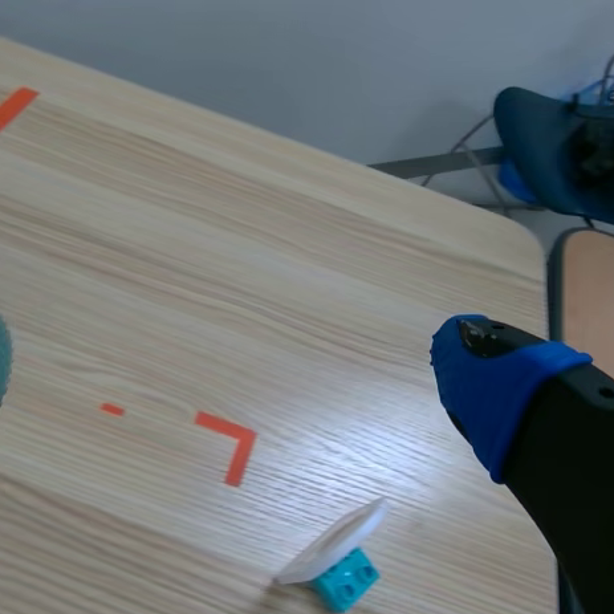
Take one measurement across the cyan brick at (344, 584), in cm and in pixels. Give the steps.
Actual span ≈ 3.6 cm
Opposite edges: (321, 601), (372, 564)
Span in the image = sqrt((372 - 321)^2 + (601 - 564)^2) = 63 px
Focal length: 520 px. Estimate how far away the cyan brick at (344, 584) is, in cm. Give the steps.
Distance from the camera = focal length * actual span / span in the image = 520 * 3.6 / 63 = 29.7 cm
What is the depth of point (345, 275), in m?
0.45
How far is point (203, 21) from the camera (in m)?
1.11
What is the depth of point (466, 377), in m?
0.10
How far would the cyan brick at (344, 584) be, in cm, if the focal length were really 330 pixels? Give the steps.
Distance from the camera = focal length * actual span / span in the image = 330 * 3.6 / 63 = 18.9 cm
